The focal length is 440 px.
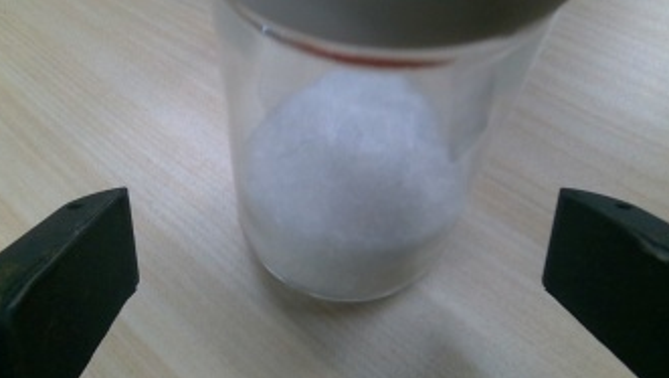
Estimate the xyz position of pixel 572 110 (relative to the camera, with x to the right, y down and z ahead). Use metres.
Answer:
(0.107, -0.036, 0.205)

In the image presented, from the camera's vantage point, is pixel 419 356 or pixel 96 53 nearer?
pixel 419 356

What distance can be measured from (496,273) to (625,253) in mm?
91

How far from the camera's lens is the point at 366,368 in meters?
0.152

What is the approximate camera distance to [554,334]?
0.522 ft

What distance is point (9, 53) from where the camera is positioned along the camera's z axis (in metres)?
0.208

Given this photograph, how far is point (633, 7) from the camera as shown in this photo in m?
0.236

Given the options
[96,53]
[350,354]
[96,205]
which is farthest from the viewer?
[96,53]

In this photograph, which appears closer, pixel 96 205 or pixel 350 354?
pixel 96 205

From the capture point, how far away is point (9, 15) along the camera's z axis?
0.220 meters

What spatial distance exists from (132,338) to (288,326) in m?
0.056

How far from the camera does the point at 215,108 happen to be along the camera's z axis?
0.649 feet

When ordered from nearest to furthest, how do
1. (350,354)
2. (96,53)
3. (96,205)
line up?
(96,205) → (350,354) → (96,53)

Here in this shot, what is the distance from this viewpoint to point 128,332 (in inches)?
6.03

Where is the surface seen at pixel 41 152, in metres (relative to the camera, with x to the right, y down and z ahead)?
(-0.131, -0.016, 0.185)

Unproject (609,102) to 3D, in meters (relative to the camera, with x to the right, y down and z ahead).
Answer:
(0.124, -0.040, 0.208)

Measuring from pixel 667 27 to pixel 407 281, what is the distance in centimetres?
19.6

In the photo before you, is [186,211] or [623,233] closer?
[623,233]

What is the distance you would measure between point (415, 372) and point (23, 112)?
20.4 centimetres

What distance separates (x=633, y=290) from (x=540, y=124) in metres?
0.135

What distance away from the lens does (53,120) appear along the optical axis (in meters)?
0.193

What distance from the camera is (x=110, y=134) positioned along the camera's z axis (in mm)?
191

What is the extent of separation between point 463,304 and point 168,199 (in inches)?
4.81
